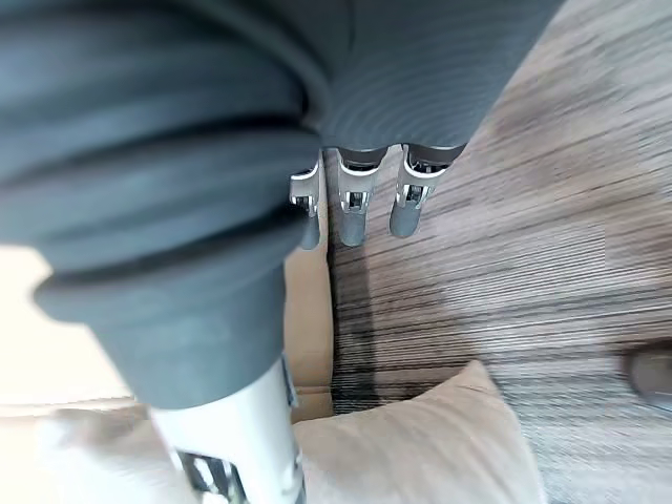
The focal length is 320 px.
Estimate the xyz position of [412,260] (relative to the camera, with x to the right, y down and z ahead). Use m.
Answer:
(0.111, -0.004, 0.422)

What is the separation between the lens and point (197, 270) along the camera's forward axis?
0.053m

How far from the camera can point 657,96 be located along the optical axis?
31.3 centimetres

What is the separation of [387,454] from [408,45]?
0.901ft

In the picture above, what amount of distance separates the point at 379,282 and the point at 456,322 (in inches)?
4.41

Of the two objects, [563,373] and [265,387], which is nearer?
[265,387]

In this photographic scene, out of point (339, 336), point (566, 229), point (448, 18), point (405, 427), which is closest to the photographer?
point (448, 18)

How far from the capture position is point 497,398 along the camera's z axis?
32.5 cm

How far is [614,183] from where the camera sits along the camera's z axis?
32.1 centimetres

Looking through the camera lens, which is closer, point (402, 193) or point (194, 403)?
point (194, 403)

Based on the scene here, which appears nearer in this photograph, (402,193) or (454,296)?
(402,193)

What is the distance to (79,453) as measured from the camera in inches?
7.96

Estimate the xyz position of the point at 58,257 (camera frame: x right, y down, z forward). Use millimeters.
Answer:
(-42, -1, 49)

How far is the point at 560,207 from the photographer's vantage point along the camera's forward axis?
1.128 ft

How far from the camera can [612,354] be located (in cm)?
29.5

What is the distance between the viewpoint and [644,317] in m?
0.287

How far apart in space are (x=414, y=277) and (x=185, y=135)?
1.293 ft

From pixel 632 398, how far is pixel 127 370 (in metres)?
0.393

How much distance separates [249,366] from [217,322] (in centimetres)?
1.4

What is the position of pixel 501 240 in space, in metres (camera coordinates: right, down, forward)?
(0.200, -0.027, 0.369)

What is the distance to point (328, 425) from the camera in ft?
0.895

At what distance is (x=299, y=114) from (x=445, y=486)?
28.3 centimetres

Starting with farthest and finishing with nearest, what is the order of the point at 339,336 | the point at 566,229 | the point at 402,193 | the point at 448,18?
the point at 339,336
the point at 566,229
the point at 402,193
the point at 448,18
